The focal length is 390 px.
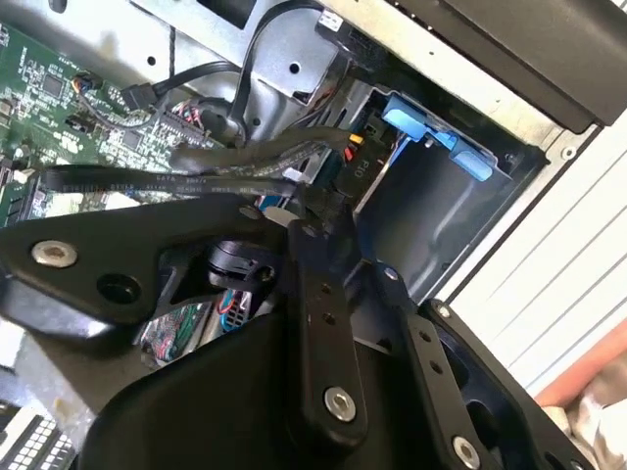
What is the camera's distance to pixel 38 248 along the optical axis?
66mm

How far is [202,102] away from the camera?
0.856ft

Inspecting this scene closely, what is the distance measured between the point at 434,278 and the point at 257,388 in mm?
126

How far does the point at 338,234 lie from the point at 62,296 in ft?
0.307

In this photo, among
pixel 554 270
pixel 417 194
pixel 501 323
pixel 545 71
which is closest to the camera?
pixel 545 71

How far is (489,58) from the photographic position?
0.398 ft

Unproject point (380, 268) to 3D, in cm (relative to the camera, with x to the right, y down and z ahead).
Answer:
(2.1, 1.1, 12.1)

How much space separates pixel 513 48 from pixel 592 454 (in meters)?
0.566

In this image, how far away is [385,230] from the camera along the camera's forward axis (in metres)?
0.240

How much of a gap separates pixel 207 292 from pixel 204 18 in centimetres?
13.9

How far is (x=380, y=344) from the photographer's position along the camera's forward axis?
97mm

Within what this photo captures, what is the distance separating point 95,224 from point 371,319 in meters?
0.070

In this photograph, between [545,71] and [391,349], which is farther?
[545,71]

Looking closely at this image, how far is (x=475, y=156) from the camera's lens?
5.63 inches

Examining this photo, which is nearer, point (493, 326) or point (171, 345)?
point (171, 345)

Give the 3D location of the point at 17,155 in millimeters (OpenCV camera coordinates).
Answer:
(-210, -56, 273)

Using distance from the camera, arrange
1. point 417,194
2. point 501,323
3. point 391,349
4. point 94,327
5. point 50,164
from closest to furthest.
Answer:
point 94,327 → point 391,349 → point 417,194 → point 50,164 → point 501,323

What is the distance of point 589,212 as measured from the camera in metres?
0.329

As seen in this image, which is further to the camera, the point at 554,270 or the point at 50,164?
the point at 554,270

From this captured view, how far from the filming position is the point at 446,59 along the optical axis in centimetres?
12.1

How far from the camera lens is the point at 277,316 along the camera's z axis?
8.8 cm

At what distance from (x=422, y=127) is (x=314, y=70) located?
0.243 ft

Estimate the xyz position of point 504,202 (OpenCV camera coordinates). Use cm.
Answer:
(7.6, -1.3, 15.3)
